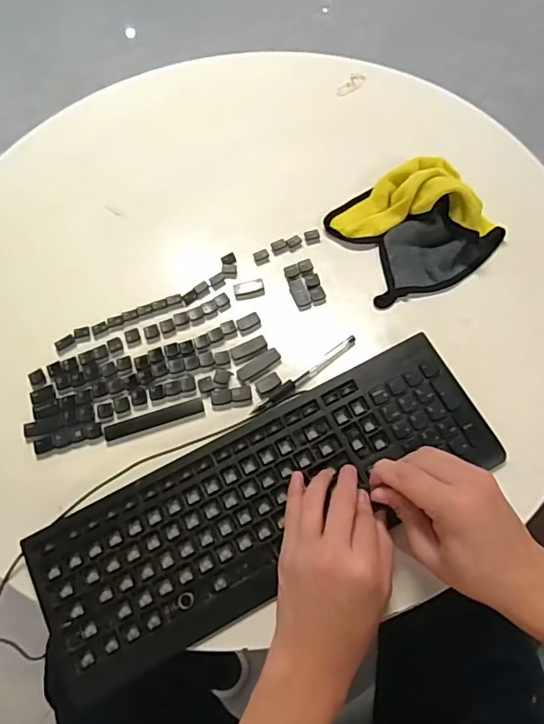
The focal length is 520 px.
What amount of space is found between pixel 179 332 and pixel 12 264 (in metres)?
0.229

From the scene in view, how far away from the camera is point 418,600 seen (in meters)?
0.430

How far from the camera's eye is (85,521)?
46.5 cm

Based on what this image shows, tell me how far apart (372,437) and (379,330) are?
123 mm

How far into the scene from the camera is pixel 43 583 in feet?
1.459

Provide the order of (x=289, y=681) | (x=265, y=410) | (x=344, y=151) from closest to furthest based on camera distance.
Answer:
(x=289, y=681)
(x=265, y=410)
(x=344, y=151)

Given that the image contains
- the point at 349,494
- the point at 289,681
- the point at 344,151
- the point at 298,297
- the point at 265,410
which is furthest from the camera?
the point at 344,151

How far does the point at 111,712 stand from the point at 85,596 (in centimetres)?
22.0

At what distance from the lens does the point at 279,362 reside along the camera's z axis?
536mm

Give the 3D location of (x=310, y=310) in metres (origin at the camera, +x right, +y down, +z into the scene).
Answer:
(0.043, -0.057, 0.568)

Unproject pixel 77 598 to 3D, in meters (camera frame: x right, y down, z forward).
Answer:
(-0.165, 0.201, 0.443)

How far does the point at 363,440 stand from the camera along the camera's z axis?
48.0 centimetres

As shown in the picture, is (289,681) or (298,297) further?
(298,297)

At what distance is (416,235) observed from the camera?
576 mm

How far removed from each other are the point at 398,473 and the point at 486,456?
12.1 centimetres

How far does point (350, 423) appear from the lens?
48.6 centimetres

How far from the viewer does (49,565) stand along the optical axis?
0.451 meters

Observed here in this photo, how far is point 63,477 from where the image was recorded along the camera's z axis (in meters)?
0.509

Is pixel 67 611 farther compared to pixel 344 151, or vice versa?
pixel 344 151

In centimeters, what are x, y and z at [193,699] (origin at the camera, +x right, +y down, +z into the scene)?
(-8.6, 37.5, 57.3)

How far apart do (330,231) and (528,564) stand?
401 millimetres

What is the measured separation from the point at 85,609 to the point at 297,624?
0.185 meters

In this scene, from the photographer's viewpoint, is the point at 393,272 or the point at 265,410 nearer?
the point at 265,410
